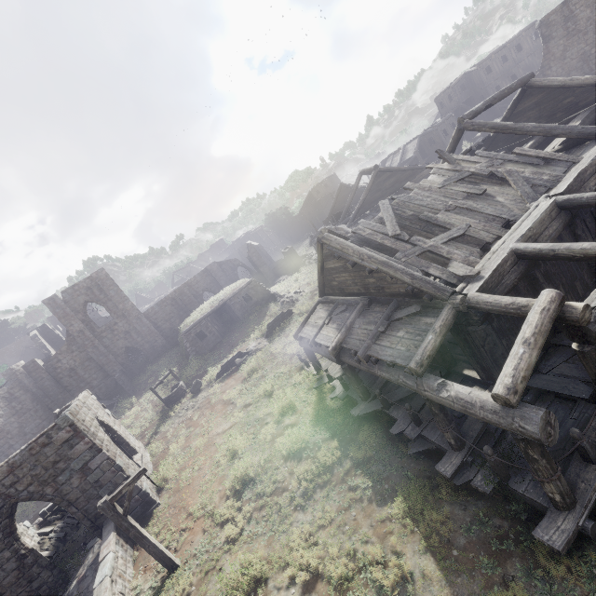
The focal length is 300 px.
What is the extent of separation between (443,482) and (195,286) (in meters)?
32.1

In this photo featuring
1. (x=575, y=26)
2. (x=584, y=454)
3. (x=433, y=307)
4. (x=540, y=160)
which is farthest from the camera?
(x=575, y=26)

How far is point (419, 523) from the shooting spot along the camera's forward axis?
702 cm

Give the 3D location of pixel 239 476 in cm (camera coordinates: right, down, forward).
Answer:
(-235, 719, 1201)

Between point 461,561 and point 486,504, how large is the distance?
54.0 inches

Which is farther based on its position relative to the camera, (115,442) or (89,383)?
(89,383)

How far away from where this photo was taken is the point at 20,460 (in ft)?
37.5

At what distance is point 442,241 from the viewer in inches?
381

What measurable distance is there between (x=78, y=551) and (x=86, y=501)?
350 centimetres

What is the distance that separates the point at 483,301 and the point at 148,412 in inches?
954

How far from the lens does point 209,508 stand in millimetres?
11578

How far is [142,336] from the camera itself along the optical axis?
105 ft

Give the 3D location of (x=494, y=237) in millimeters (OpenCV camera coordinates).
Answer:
(6109, -1863, 9242)

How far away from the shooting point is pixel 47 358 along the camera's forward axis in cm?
3186

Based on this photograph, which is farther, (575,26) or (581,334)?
(575,26)

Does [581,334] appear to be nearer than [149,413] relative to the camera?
Yes

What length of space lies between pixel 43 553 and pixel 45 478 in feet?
19.2

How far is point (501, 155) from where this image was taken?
1166cm

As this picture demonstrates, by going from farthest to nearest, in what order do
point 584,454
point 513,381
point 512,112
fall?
point 512,112 → point 584,454 → point 513,381

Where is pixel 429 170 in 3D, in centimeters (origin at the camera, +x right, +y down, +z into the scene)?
(1086, -1048, 2456)

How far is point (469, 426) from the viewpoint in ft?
27.1

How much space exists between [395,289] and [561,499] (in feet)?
20.4

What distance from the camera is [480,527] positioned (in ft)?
21.5
